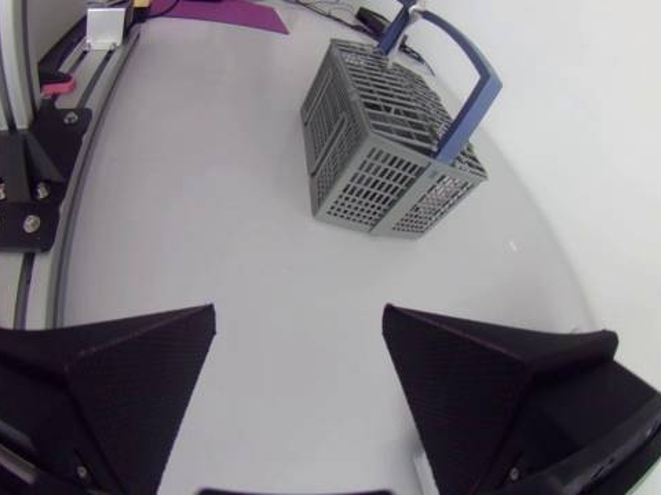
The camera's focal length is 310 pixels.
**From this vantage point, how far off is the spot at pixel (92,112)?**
roughly 21.8 centimeters

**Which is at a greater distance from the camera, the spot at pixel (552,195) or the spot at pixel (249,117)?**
the spot at pixel (552,195)

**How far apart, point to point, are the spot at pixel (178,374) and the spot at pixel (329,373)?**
roughly 18.4 centimeters

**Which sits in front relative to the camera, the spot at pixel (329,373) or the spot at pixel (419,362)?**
the spot at pixel (419,362)

